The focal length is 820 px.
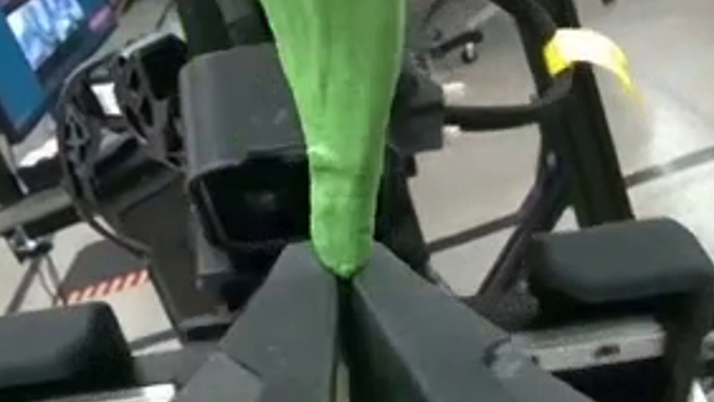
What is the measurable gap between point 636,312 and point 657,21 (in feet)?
11.335

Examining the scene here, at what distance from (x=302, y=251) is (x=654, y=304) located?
5.10 inches

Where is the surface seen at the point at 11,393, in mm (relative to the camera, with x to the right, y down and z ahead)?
(-87, 48, 199)

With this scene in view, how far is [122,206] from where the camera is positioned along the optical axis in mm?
543

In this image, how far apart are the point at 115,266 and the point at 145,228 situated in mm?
2670

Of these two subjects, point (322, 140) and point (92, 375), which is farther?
point (92, 375)

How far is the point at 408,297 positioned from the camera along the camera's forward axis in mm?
88

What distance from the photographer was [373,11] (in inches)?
3.63

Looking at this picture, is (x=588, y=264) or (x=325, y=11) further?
(x=588, y=264)

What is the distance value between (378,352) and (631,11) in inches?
148.43

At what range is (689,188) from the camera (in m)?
2.418

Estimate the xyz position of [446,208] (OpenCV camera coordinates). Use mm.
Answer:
(287, 22, 2804)

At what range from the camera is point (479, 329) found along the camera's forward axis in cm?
8.1

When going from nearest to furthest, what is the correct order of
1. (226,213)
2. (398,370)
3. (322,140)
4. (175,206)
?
(398,370)
(322,140)
(226,213)
(175,206)

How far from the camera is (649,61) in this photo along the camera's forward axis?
311.8cm

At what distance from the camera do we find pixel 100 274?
3073 millimetres

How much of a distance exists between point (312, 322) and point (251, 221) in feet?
0.384

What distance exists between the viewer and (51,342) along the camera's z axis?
0.659 ft

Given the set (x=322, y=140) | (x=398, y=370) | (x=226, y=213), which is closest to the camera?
(x=398, y=370)

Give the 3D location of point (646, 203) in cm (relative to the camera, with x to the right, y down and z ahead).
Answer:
(80.2, 0.3, 242.6)

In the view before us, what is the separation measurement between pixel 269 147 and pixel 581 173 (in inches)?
19.99

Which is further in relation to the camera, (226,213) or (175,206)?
(175,206)

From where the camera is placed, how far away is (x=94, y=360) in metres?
0.201
